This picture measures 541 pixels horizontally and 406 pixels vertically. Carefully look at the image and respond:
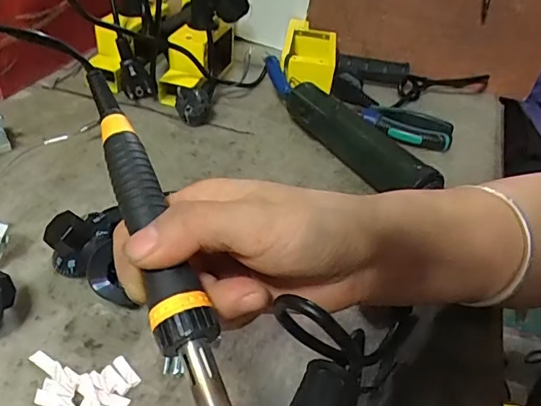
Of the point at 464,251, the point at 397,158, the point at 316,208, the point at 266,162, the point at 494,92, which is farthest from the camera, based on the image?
the point at 494,92

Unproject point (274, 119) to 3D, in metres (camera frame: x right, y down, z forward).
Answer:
(0.004, -0.089, 0.519)

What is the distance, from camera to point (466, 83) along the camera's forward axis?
61.6 cm

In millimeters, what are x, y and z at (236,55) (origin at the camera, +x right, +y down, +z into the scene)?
(-45, -193, 635)

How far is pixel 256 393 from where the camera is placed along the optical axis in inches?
11.03

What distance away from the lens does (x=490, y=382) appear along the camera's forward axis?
0.31 meters

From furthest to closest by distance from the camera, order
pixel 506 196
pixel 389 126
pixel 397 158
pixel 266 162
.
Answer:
pixel 389 126, pixel 266 162, pixel 397 158, pixel 506 196

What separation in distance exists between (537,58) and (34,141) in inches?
22.66

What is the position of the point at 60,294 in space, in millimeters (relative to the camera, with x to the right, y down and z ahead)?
(-141, 61, 320)

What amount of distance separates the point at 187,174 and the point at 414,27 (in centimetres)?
36.4

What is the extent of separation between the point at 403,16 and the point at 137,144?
43.9 cm

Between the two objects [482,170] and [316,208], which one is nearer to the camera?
[316,208]

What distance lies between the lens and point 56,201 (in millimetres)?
385

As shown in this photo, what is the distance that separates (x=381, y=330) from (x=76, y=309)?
198 mm

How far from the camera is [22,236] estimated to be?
14.00 inches

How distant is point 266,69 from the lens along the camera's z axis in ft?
1.76

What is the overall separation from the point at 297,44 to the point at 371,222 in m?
0.46

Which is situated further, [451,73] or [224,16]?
[451,73]

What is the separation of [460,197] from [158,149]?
0.29m

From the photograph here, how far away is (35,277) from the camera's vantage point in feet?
1.08

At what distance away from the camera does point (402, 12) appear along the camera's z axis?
21.38 inches

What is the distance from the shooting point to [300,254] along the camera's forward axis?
197mm

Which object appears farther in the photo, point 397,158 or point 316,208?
point 397,158
